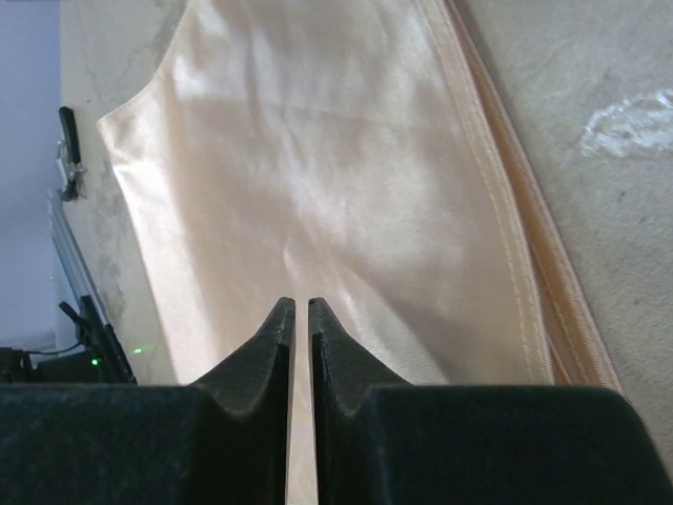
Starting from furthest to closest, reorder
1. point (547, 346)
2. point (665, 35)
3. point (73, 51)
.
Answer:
point (73, 51), point (547, 346), point (665, 35)

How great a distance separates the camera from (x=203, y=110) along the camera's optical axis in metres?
0.243

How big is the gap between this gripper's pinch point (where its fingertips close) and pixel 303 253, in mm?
45

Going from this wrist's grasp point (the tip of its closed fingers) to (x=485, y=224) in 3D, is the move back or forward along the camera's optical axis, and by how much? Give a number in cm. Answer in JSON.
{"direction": "back", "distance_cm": 2.1}

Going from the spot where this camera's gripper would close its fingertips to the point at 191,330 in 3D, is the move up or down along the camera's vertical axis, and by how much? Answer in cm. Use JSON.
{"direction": "down", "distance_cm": 3.1}

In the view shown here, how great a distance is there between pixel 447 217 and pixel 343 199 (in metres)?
0.045

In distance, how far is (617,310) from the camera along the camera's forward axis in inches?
4.21

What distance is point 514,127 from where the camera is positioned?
0.391 ft

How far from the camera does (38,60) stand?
0.501 metres

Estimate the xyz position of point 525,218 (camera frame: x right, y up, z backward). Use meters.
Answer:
(0.048, 0.009, -0.119)

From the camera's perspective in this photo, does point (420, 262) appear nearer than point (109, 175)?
Yes

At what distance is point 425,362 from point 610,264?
6.2cm

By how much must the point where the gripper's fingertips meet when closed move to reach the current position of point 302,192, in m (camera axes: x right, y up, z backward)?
(-0.003, 0.042, -0.038)

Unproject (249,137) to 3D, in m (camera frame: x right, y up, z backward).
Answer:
(-0.041, 0.054, -0.212)

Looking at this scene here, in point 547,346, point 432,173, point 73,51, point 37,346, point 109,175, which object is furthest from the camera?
point 37,346

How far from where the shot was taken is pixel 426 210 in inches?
5.57

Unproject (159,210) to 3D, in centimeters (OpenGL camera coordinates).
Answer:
(-11.4, 2.7, -28.7)

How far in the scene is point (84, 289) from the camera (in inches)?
21.14

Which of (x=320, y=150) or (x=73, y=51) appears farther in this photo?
(x=73, y=51)

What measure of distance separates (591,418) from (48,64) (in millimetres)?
637

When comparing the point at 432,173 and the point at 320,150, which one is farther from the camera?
the point at 320,150

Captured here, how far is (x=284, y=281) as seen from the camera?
0.671 ft

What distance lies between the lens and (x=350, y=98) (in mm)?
160

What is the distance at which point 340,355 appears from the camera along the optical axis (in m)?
0.094

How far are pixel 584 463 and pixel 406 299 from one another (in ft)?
0.390

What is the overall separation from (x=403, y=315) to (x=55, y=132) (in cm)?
58.8

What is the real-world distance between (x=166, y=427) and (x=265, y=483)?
1.50 inches
